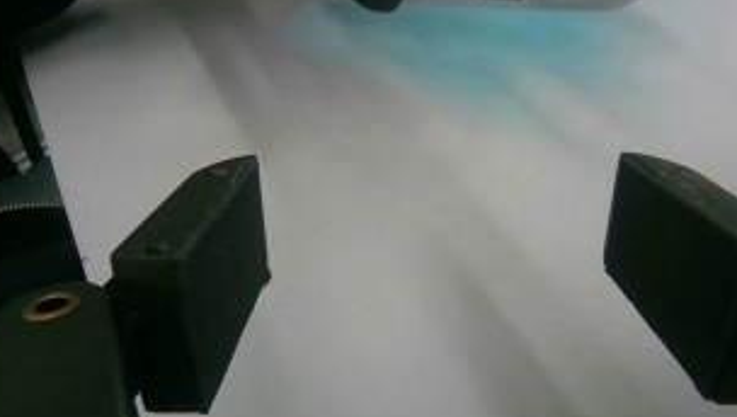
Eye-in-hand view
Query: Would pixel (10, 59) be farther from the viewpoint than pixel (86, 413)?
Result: yes
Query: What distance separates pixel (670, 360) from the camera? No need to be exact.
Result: around 6 inches
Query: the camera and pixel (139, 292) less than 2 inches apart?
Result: no
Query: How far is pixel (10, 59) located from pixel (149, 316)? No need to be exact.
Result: around 12 inches
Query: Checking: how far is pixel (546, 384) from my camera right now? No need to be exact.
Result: around 6 inches
